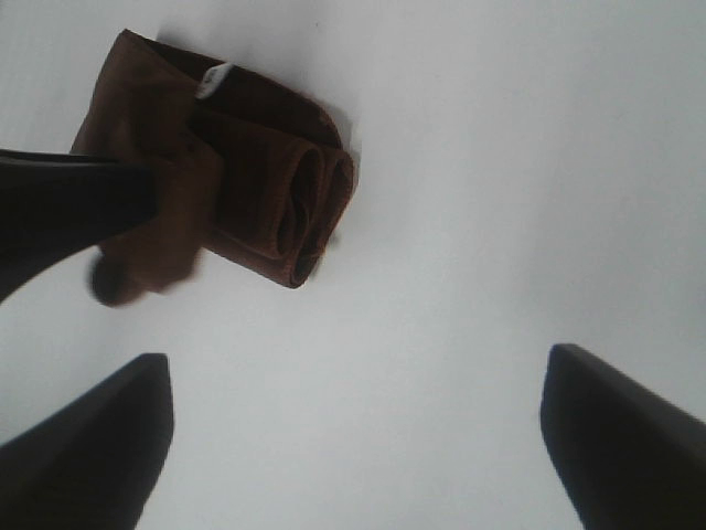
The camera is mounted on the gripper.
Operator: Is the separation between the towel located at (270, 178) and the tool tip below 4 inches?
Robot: nope
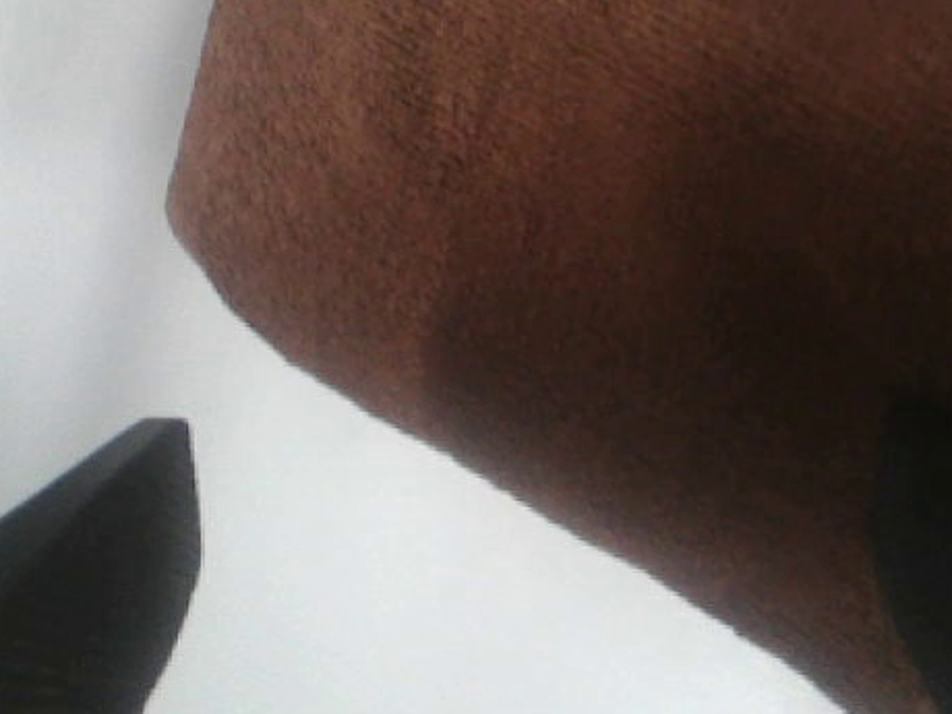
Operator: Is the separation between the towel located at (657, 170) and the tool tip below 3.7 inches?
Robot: yep
